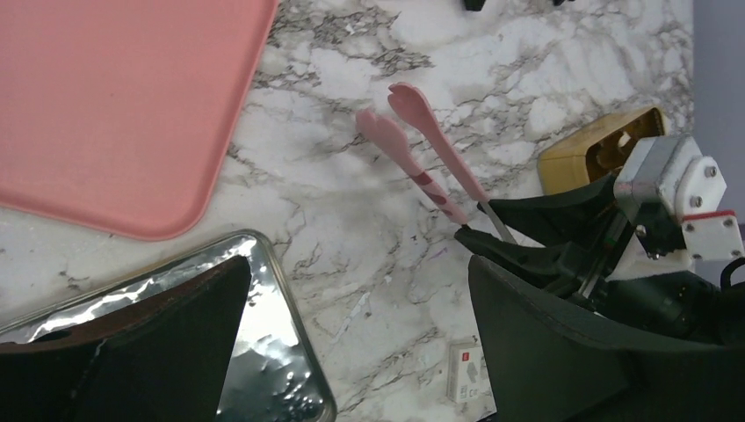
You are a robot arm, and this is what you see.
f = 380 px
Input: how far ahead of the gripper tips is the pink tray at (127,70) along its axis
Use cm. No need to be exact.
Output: 15 cm in the pointing direction.
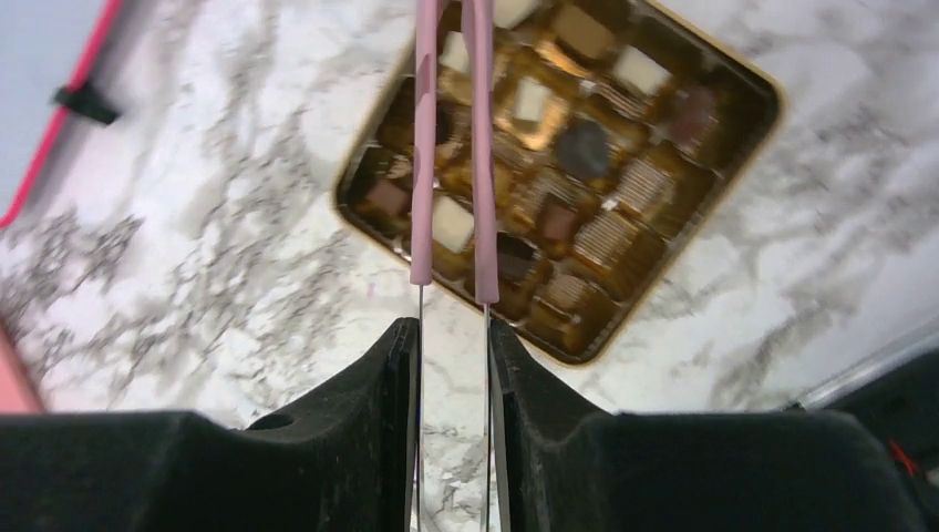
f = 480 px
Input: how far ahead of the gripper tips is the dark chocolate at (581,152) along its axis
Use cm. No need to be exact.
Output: 15 cm in the pointing direction.
